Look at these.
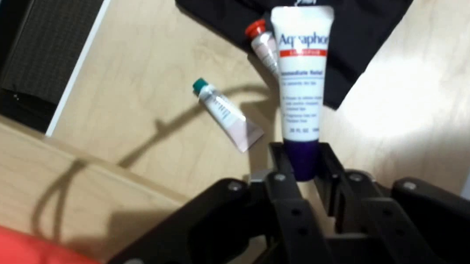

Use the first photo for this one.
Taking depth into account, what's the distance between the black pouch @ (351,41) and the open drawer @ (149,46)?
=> Around 6.9 inches, point to point.
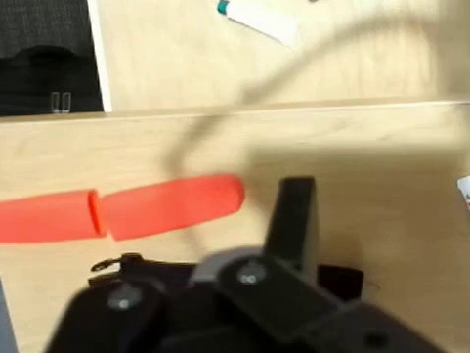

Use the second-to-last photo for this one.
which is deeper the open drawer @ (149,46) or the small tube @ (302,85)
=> That's the open drawer.
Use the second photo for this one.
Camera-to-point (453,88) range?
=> That's 23.4 inches.
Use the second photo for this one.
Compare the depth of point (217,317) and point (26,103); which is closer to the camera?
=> It looks like point (217,317) is nearer.
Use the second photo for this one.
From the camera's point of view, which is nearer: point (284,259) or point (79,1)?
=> Pretty sure it's point (284,259).
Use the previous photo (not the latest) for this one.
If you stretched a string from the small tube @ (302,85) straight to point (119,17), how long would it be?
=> 8.9 inches or so.
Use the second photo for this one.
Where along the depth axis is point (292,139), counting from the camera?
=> 22.7 inches or so.
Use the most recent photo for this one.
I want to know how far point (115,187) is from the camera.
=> The depth is 25.1 inches.
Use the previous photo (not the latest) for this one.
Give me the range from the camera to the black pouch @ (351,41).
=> About 10.1 inches.
